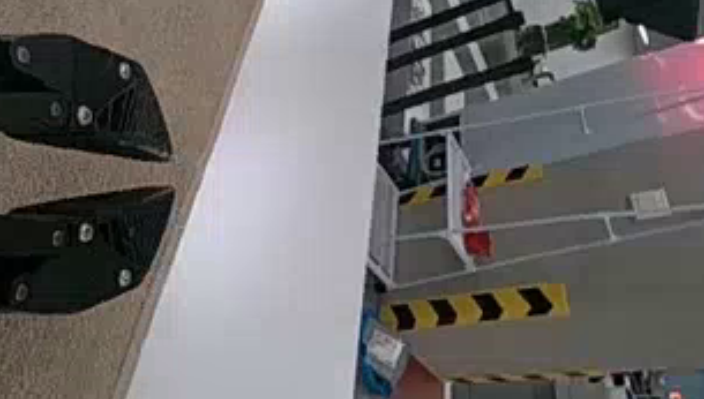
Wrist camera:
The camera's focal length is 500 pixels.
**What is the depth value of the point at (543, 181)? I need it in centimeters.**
About 230.2 centimeters from the camera.

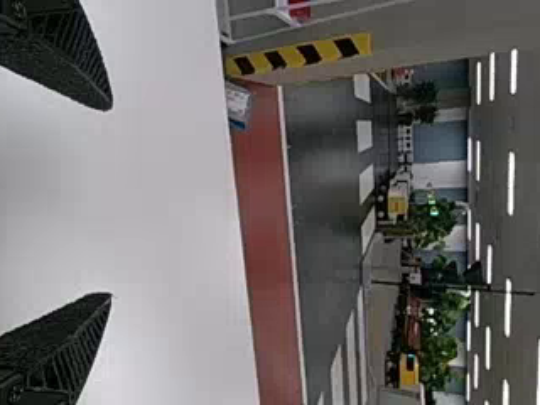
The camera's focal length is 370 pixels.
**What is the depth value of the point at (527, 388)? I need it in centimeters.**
About 653.3 centimeters from the camera.

